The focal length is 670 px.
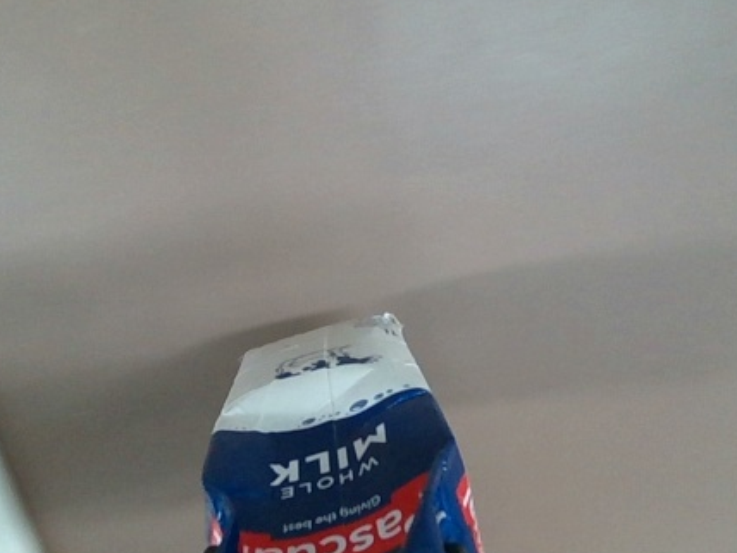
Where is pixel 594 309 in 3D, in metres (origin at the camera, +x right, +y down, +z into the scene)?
(0.136, 0.020, 0.397)

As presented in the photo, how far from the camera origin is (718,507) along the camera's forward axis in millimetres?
425

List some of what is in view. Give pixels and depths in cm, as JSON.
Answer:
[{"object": "milk", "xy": [340, 512], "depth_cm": 12.7}]

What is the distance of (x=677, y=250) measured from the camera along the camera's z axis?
0.390 meters

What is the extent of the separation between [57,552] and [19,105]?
28.0 centimetres

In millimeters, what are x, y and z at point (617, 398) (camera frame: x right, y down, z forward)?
(155, 77, 408)

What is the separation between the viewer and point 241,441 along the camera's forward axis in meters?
0.159

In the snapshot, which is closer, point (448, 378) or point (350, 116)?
point (350, 116)

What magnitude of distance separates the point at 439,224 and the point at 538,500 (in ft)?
0.629

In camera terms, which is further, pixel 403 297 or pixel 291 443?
pixel 403 297

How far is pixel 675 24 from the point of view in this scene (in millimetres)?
366

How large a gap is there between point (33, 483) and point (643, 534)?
400mm

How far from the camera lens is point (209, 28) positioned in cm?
36.4

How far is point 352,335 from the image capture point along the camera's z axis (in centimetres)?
24.2

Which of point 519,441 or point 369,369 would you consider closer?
point 369,369

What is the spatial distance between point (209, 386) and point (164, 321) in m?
0.048

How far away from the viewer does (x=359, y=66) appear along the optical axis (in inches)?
14.53

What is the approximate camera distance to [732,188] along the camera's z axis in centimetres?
38.4
